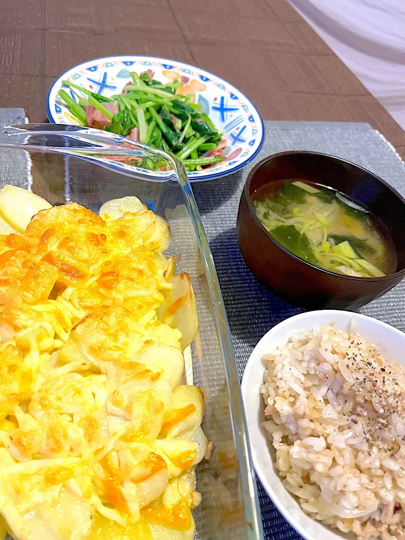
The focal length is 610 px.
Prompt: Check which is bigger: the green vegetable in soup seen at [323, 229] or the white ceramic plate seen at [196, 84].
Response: the white ceramic plate

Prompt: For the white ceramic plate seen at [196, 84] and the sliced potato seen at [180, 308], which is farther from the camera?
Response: the white ceramic plate

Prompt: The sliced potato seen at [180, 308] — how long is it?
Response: 4.3 centimetres

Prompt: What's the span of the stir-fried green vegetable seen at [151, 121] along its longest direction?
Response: 14.9 centimetres

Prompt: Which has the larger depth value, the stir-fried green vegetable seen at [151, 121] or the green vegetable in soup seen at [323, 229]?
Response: the stir-fried green vegetable

